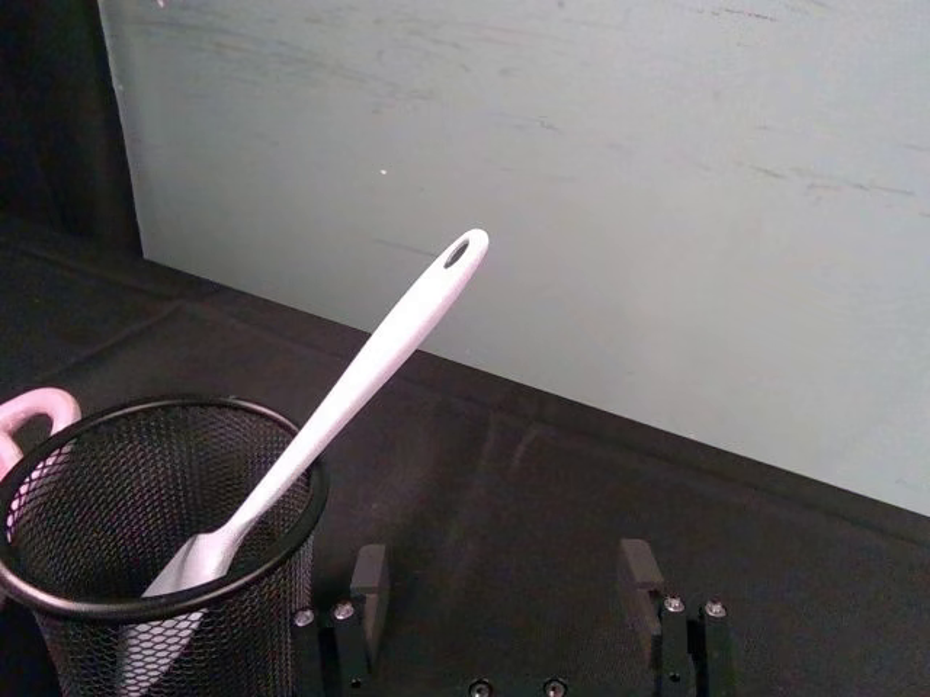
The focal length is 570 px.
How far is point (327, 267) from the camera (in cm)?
80.8
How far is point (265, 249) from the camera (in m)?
0.829
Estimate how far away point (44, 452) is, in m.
0.177
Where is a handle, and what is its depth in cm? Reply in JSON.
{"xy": [430, 296], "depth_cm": 17.6}
